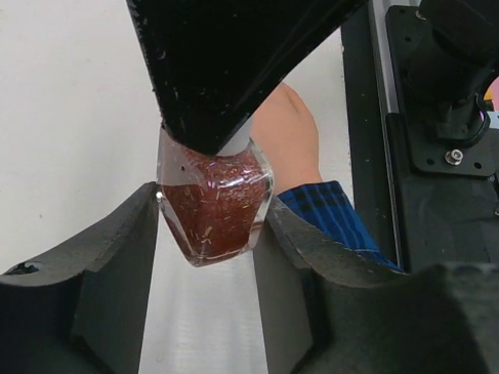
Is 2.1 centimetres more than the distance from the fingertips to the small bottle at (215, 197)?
nope
